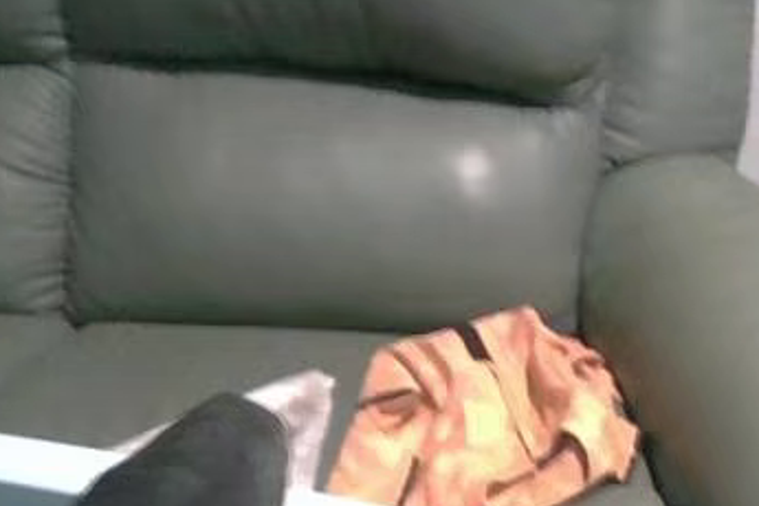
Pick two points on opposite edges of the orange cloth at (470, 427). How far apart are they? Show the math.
Actual size ≈ 23.6 cm
Edges: (338, 465), (615, 387)
Size in pixels = √((615 − 338)² + (465 − 387)²) = 288 px
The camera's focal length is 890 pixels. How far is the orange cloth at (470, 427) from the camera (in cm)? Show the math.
Depth = focal length × actual size ÷ size in pixels = 890 × 23.6 ÷ 288 = 72.9 cm
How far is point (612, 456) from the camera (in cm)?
66.6
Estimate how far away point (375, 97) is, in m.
0.868
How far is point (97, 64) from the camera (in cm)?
86.9
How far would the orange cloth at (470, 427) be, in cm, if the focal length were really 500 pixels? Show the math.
Depth = focal length × actual size ÷ size in pixels = 500 × 23.6 ÷ 288 = 41.0 cm
